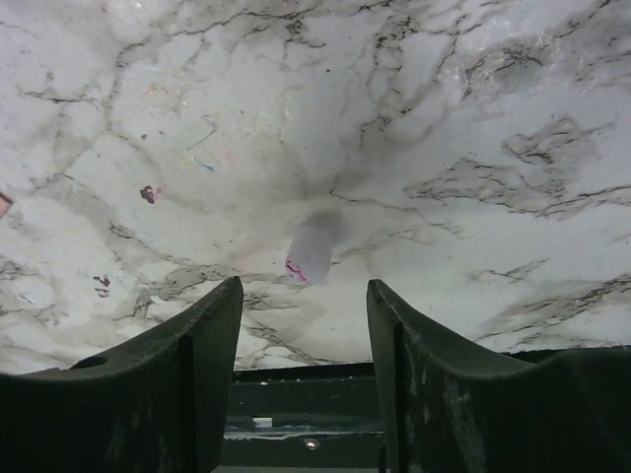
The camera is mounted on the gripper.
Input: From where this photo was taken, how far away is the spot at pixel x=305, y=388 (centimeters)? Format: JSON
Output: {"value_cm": 26.7}
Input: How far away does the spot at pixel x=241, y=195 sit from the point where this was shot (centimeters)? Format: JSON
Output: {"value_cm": 17.9}
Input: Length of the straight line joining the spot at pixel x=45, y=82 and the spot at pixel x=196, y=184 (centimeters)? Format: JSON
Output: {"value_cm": 7.2}
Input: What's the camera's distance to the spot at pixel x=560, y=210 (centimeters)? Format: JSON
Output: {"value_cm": 16.0}
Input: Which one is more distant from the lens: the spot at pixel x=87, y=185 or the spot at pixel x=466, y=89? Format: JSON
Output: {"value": "spot at pixel x=87, y=185"}
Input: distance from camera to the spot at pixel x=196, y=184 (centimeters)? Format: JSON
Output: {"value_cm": 17.9}
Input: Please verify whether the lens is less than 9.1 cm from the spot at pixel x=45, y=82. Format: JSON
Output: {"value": false}
